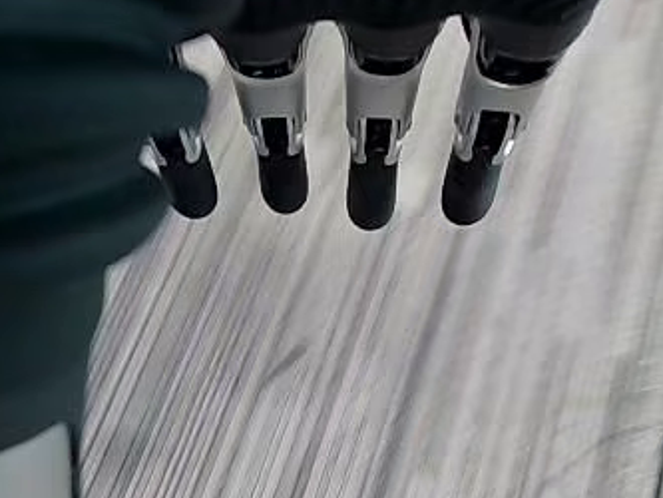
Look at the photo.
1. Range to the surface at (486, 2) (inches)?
~3.2 inches
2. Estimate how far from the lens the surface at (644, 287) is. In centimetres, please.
~62.6 centimetres
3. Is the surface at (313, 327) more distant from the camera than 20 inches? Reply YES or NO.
YES
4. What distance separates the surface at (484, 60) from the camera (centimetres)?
~13.2 centimetres
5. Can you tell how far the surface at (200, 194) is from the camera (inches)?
~7.1 inches
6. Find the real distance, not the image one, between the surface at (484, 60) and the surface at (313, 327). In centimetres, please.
~49.7 centimetres
